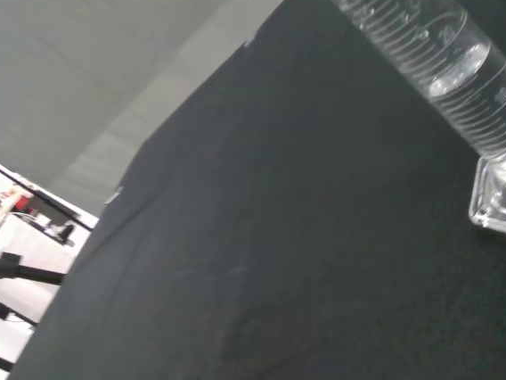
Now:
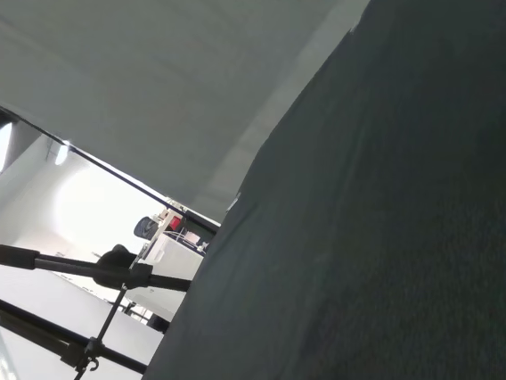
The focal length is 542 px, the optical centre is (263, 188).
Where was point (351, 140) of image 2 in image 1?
[258, 160]
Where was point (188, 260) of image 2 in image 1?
[40, 244]
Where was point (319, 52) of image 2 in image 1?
[201, 48]
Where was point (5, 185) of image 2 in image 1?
out of view
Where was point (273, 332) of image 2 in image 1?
[185, 337]
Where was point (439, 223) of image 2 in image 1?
[355, 257]
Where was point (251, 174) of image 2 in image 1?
[136, 169]
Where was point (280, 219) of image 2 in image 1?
[181, 225]
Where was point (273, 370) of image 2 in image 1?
[191, 373]
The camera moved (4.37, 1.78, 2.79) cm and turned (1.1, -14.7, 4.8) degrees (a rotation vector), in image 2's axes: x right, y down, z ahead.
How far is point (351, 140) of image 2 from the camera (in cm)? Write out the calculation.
Match in image 1: (258, 160)
Lens distortion: small
Without the rotation = (258, 160) rotated by (-1.1, 14.7, -4.8) degrees = (398, 164)
Parallax in x = 398 - 351 = 47 px
Pixels from centre = 398 - 263 = 135 px
Depth = (focal length * move right - pixels from centre * move ahead) / parallax = (542 * 4.37 - 135 * 2.79) / 47 = (2368.54 - 376.65) / 47 = 1991.89 / 47 = 42.4 cm
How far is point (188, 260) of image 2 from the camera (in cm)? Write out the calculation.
Match in image 1: (40, 244)
Lens distortion: small
Without the rotation = (40, 244) rotated by (-1.1, 14.7, -4.8) degrees = (195, 262)
Parallax in x = 195 - 188 = 7 px, too small to triangulate
Estimated depth ≈ 294.9 cm
